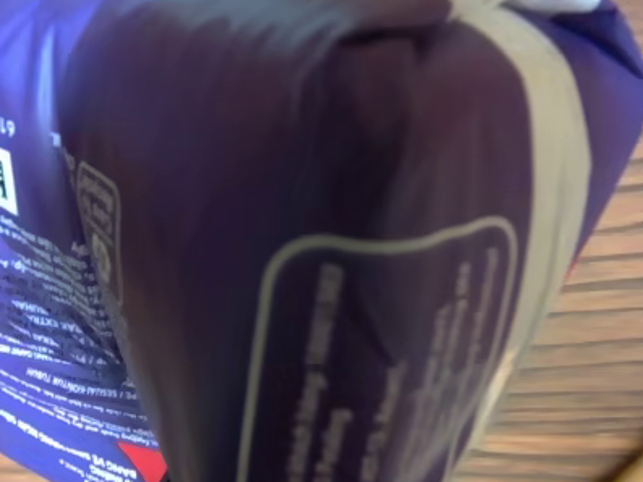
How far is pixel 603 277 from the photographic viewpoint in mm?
175

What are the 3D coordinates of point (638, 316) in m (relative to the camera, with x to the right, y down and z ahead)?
(0.101, 0.024, 0.177)

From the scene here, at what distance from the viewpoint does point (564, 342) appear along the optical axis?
178 mm

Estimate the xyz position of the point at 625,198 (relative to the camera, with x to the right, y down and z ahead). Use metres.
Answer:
(0.095, -0.013, 0.172)

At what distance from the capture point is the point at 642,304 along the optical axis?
0.177 meters

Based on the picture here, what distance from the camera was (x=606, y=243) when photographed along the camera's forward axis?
17.4 centimetres

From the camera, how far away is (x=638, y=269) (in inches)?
6.90

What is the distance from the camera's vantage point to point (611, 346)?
17.8 cm

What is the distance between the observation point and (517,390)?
0.179 m

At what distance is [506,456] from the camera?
18.2 cm

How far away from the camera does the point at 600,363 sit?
7.03 inches

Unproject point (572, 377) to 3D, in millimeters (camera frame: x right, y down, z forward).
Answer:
(82, 45, 179)
